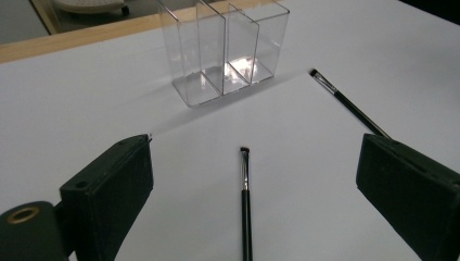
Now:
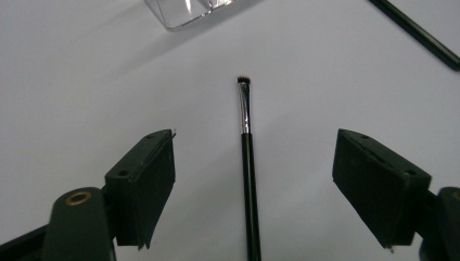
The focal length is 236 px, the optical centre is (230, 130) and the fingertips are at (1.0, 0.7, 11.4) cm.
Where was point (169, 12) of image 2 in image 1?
[191, 94]
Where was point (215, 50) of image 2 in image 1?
[223, 125]
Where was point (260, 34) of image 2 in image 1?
[258, 116]
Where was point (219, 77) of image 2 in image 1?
[225, 146]
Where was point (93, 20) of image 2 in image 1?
[130, 94]
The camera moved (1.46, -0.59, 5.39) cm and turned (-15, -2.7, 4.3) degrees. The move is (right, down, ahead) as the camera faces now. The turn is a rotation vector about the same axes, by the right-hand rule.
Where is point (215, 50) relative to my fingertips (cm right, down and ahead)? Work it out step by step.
Same point in image 1: (223, 125)
Lens distortion: small, but the point shifts too little to triangulate reliably
Depth by eye ≈ 19.6 cm
Right of the camera = (x - centre x) * depth / focal length = (215 - 230) * 19.6 / 236 = -1.2 cm
Down from the camera = (y - centre y) * depth / focal length = (50 - 130) * 19.6 / 236 = -6.6 cm
From the fingertips = (right, down, depth) - fingertips = (-1.2, -6.6, 19.6) - (1.0, 0.7, 11.4) = (-2.2, -7.3, 8.2) cm
Between the fingers? no
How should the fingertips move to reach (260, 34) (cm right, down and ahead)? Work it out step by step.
Same point in image 1: (258, 116)
Lens distortion: small
Without the rotation = (258, 116) rotated by (15, 2.7, -4.3) degrees = (268, 49)
Parallax in y = 49 - 34 = 15 px
Pixels from centre = 49 - 130 = -81 px
Depth = (focal length * move down - pixels from centre * move ahead) / parallax = (236 * (-0.59) - (-81) * 5.39) / 15 = (-139.24 - (-436.59)) / 15 = 297.35 / 15 = 19.8 cm
Right of the camera = (x - centre x) * depth / focal length = (260 - 230) * 19.8 / 236 = 2.5 cm
Down from the camera = (y - centre y) * depth / focal length = (34 - 130) * 19.8 / 236 = -8.1 cm
From the fingertips = (right, down, depth) - fingertips = (2.5, -8.1, 19.8) - (1.0, 0.7, 11.4) = (1.5, -8.8, 8.4) cm
Between the fingers? no
